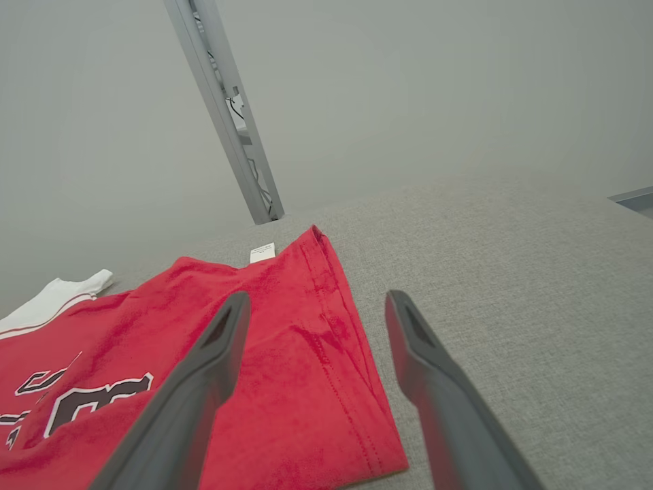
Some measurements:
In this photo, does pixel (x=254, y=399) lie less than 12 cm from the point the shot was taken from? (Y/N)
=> N
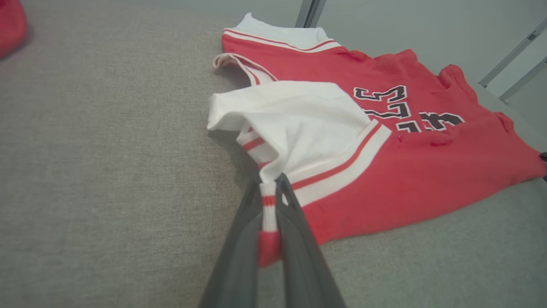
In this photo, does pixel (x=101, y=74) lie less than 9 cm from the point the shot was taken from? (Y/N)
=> N
